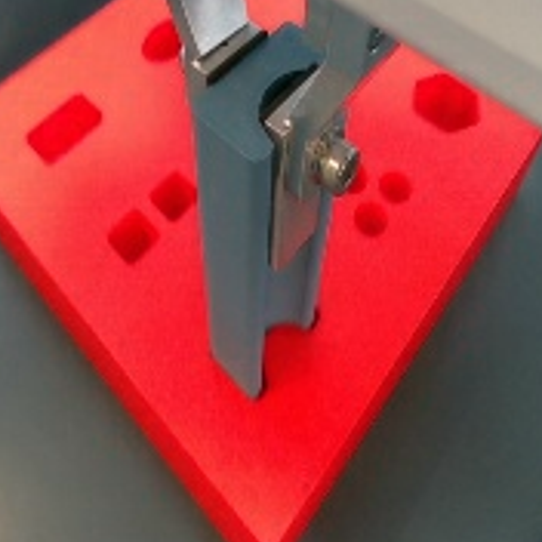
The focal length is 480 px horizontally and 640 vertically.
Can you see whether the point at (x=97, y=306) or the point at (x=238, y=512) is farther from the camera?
point at (x=97, y=306)

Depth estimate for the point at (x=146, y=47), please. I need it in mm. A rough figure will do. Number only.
275

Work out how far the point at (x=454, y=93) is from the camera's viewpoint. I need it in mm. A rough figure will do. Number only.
270

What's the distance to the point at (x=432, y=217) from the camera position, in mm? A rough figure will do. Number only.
221

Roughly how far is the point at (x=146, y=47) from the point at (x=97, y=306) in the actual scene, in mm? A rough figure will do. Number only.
135

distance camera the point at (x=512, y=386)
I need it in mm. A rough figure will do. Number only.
240

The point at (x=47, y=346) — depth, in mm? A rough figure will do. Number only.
235

